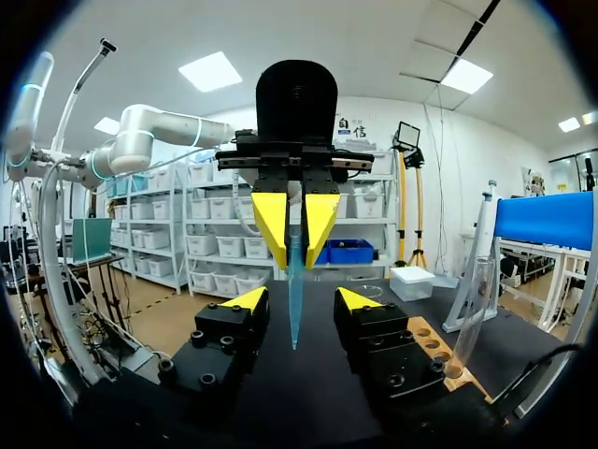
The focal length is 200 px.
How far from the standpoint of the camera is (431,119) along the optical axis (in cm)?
214.7

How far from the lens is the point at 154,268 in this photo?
2.231m

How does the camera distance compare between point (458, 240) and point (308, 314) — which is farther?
point (458, 240)

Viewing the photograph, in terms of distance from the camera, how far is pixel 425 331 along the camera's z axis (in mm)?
196

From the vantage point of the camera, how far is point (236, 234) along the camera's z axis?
2471 mm

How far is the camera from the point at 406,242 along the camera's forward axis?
220.8cm

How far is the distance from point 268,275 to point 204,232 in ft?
3.867

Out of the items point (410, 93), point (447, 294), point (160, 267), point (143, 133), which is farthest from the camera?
point (160, 267)

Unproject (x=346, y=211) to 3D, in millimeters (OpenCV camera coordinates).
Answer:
(447, -80, 2015)

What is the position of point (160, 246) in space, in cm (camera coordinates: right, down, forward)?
(-208.4, 39.3, 231.0)

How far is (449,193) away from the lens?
2149mm

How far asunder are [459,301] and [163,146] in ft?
13.112

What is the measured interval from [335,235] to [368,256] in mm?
685

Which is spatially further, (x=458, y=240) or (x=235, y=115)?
(x=235, y=115)

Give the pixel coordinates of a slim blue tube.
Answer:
(294, 291)

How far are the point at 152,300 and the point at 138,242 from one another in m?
1.041

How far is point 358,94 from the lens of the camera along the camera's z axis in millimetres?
2244

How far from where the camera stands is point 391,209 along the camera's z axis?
2.063 m
